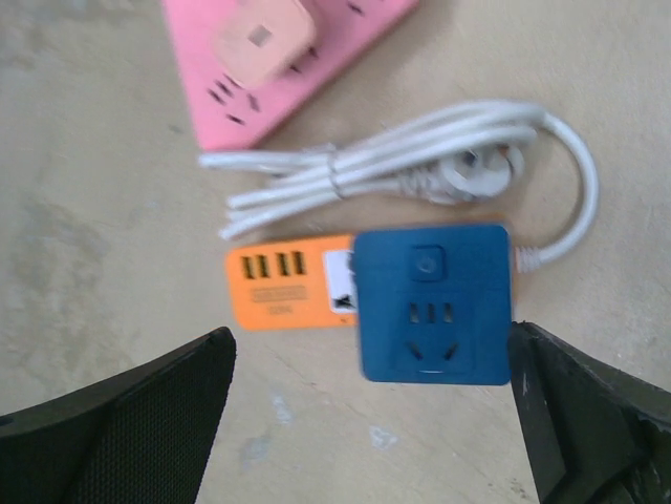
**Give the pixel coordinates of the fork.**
Fork not visible.

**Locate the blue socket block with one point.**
(432, 305)

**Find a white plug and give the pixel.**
(471, 174)

